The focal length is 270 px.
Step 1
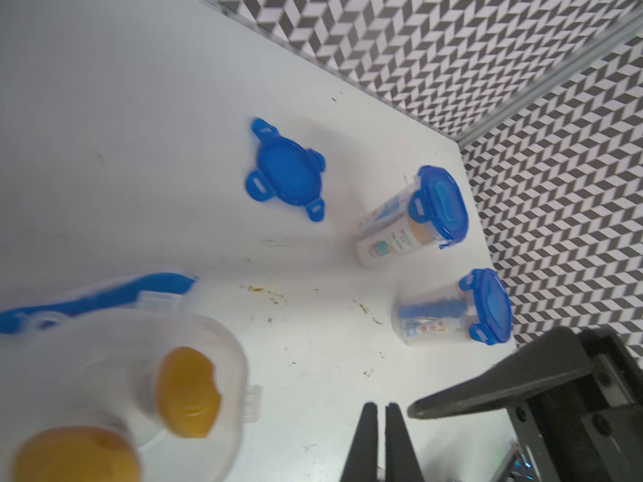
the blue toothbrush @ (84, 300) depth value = 225mm
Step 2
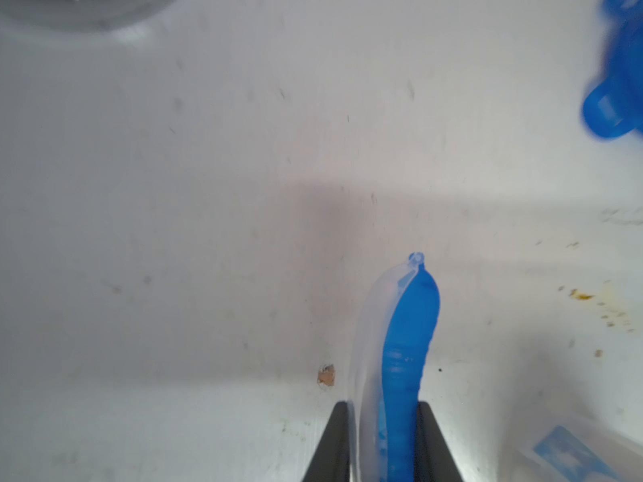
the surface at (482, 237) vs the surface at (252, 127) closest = the surface at (482, 237)
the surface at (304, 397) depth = 142mm
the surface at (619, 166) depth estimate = 145mm
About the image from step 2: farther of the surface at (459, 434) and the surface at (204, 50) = the surface at (204, 50)
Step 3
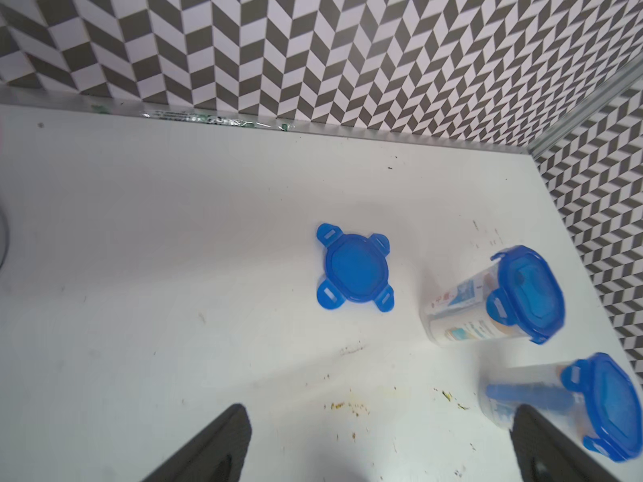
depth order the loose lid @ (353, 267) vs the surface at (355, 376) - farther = the loose lid @ (353, 267)
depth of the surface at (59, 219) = 287mm
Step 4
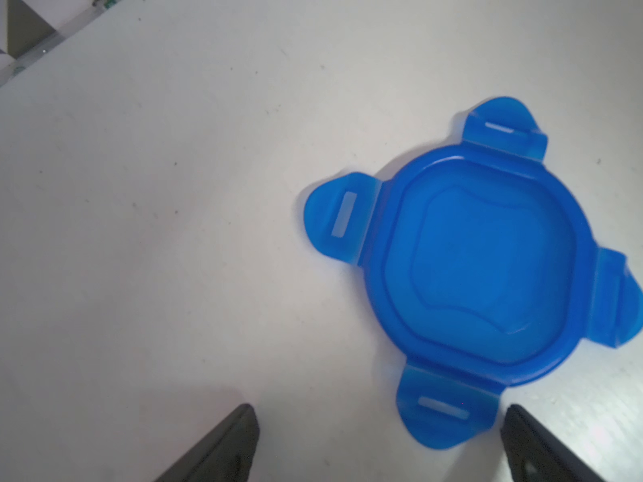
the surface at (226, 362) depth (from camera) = 108mm
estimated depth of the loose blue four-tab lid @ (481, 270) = 91mm
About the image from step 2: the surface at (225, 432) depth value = 144mm
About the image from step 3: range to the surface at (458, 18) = 347mm
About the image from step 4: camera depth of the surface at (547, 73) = 112mm
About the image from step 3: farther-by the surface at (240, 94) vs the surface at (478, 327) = 120mm
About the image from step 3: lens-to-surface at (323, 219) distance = 367mm
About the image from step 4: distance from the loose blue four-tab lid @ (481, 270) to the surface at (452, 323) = 22mm
